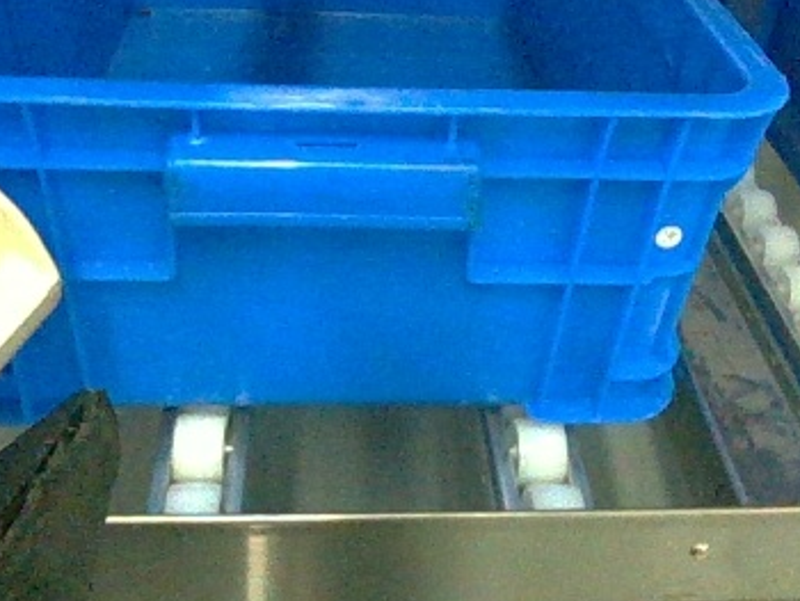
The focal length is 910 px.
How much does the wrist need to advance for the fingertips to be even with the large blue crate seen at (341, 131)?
~19 centimetres.
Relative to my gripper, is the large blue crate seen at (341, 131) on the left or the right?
Left.
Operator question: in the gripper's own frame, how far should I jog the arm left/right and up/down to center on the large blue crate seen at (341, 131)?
3 centimetres to the left and 5 centimetres down.
